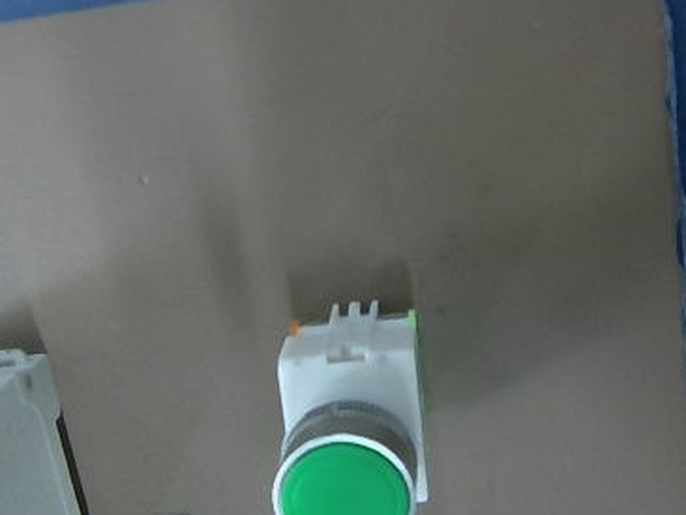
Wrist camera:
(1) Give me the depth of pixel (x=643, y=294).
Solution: I'd say 8.1 in.
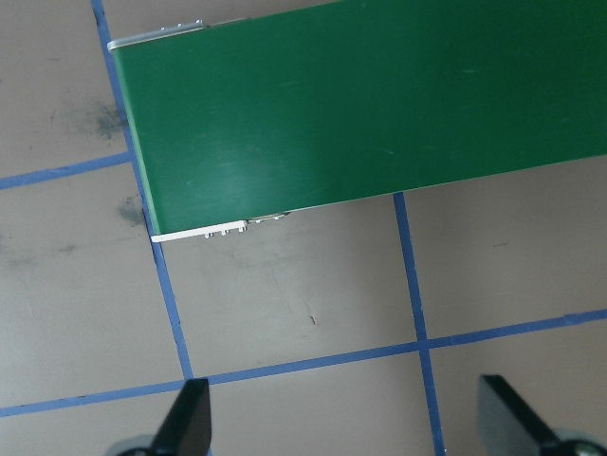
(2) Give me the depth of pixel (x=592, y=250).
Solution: I'd say 16.4 in.
